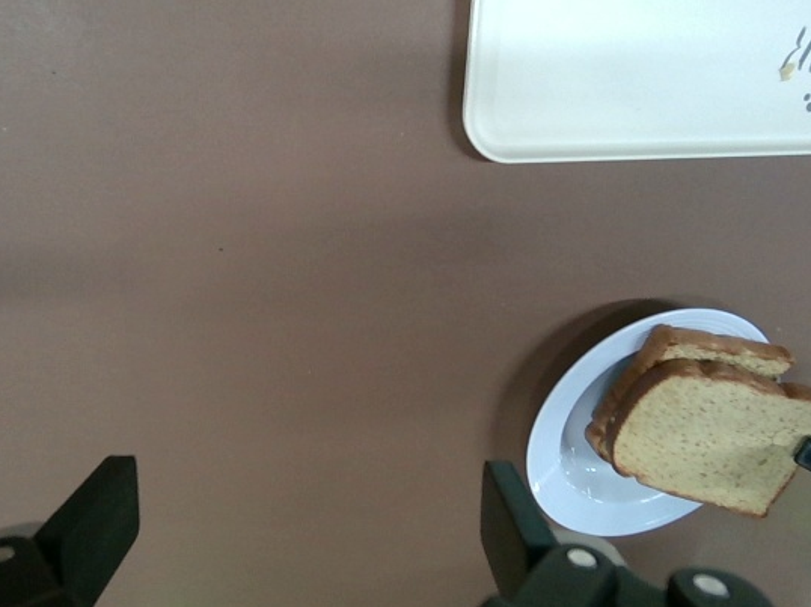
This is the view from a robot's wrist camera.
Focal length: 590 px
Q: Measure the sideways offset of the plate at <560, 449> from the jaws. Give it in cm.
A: right by 18.1
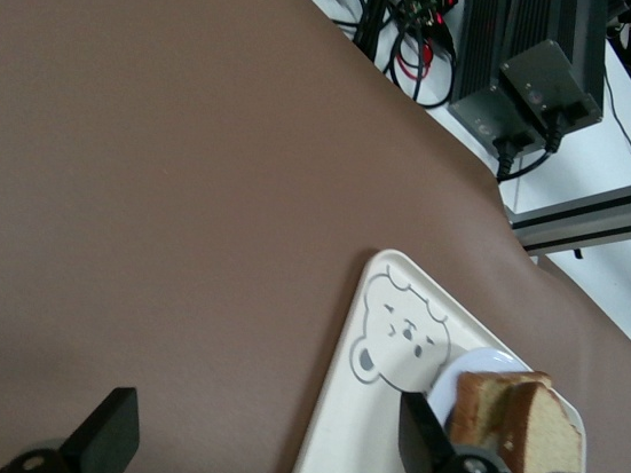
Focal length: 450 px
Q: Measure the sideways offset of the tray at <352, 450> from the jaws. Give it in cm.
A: right by 4.9
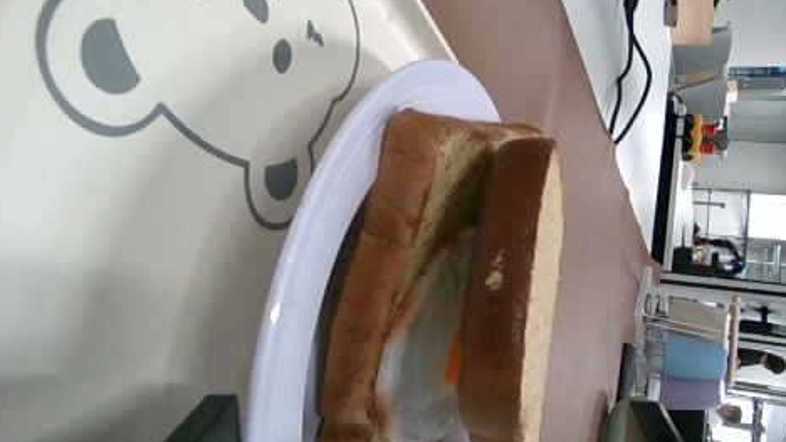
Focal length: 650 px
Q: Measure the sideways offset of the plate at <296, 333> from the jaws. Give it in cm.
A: left by 3.4
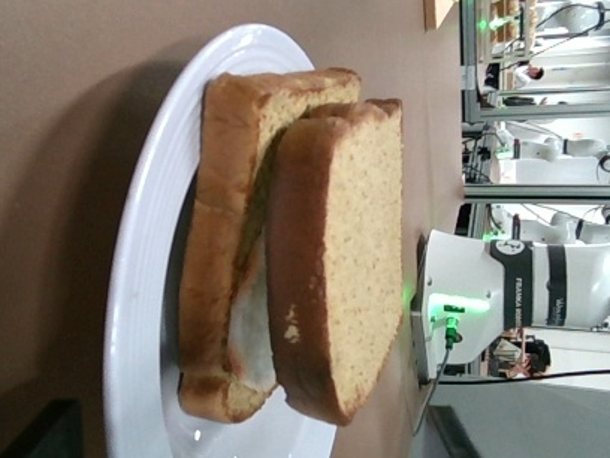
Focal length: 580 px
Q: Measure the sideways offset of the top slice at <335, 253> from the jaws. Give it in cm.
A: right by 2.4
